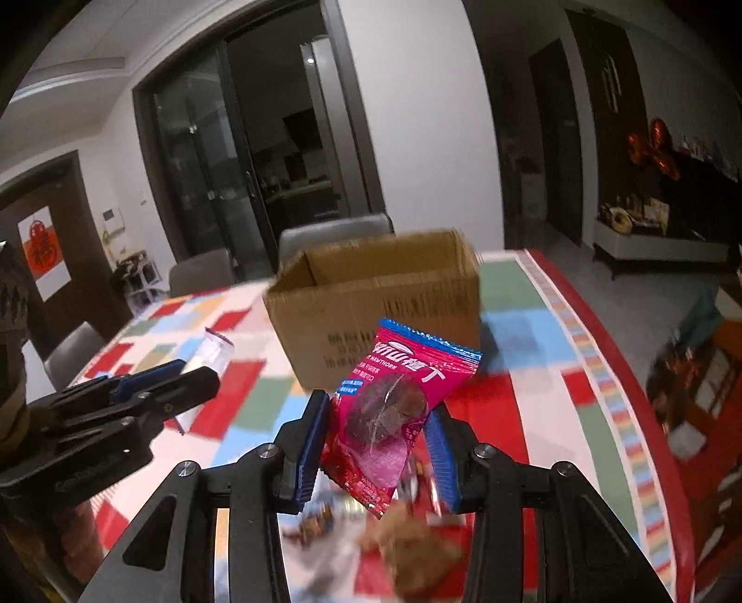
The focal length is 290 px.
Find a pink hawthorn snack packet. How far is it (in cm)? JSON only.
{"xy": [382, 405], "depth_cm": 10.5}
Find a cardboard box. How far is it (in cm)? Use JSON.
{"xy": [328, 300], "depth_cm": 28.6}
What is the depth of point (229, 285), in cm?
87.1
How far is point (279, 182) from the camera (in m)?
3.54
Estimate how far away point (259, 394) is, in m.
0.39
